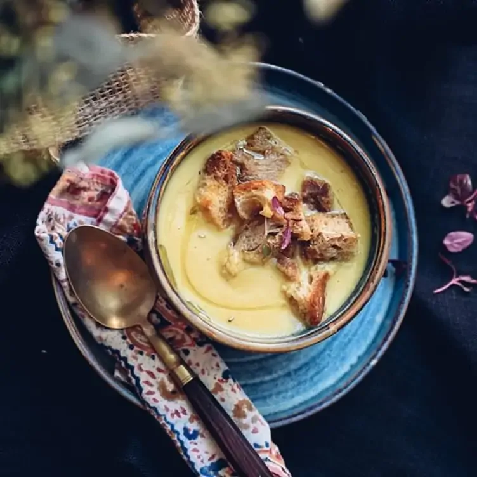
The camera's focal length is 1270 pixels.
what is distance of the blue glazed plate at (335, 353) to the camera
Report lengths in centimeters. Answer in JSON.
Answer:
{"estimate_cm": 77.8}
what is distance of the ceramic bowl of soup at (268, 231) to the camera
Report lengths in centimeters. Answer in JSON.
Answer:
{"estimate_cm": 72.1}
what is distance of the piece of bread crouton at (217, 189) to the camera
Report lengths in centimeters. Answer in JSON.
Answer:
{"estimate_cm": 72.4}
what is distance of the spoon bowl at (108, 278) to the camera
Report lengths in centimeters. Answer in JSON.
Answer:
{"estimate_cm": 75.3}
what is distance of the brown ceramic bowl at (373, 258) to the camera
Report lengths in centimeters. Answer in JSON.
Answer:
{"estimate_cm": 73.6}
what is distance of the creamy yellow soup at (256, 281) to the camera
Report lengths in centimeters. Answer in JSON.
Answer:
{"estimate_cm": 72.8}
